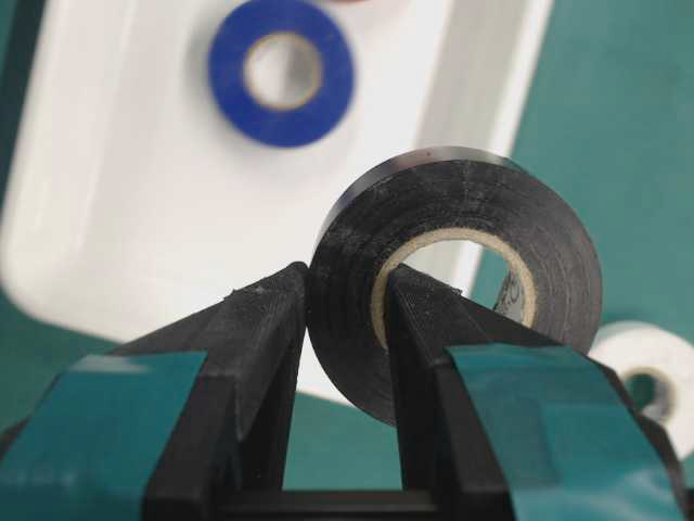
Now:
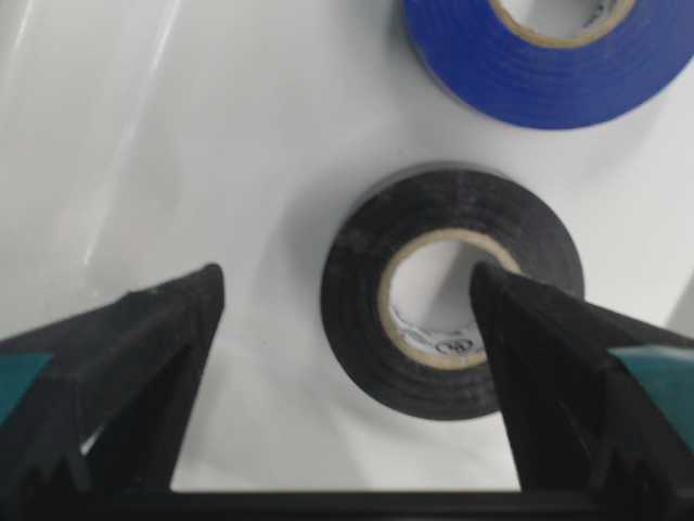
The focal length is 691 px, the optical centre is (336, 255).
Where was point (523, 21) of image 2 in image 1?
[276, 99]
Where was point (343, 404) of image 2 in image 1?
hidden
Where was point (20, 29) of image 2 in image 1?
[35, 134]
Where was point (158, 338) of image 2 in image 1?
on the gripper
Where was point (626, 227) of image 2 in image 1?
hidden
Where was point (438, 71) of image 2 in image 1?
[235, 128]
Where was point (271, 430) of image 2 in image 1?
hidden
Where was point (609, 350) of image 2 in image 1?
on the gripper
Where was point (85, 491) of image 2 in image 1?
on the gripper
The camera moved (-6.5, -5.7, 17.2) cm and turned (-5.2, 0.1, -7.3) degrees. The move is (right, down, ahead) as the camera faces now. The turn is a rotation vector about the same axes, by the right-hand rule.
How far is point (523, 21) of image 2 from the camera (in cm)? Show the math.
Same point in image 1: (276, 99)
Lens distortion: small
With the camera's turn undone = (276, 99) rotated by (5.2, -0.1, 7.3) degrees = (298, 25)
Shift in x = 298 − 523 = -225 px
Pixels from centre = 298 − 336 = -38 px
Depth = (focal length × move right − pixels from centre × move ahead) ÷ shift = (691 × (-6.5) − (-38) × 17.2) ÷ (-225) = (-4491.5 − (-653.6)) ÷ (-225) = -3837.9 ÷ (-225) = 17.1 cm
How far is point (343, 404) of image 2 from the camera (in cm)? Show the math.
Same point in image 1: hidden, so can't triangulate
Depth by eye ≈ 20.2 cm
